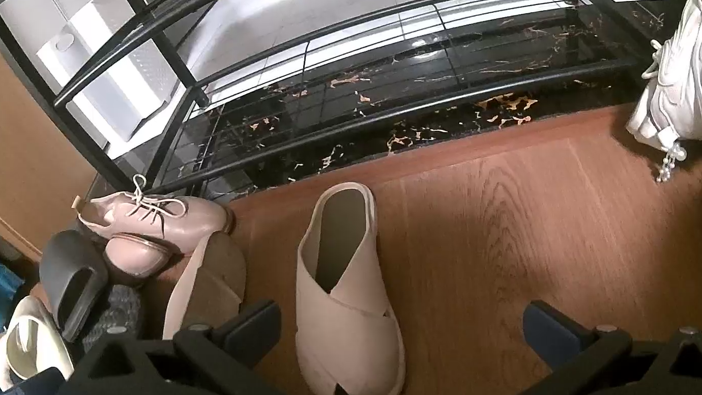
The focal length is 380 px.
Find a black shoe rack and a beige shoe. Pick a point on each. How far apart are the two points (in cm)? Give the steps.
Black shoe rack: pixel (323, 101), depth ≈ 56.2 cm
Beige shoe: pixel (348, 333), depth ≈ 27.8 cm
Difference in the image plane ≈ 27.5 cm
Depth difference = 56.2 − 27.8 = 28.4 cm
Straight-line distance = √(difference in the image plane² + depth difference²) = √(27.5² + 28.4²) = 39.5 cm
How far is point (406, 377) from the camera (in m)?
0.294
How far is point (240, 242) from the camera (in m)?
0.435
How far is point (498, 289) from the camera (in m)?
0.317
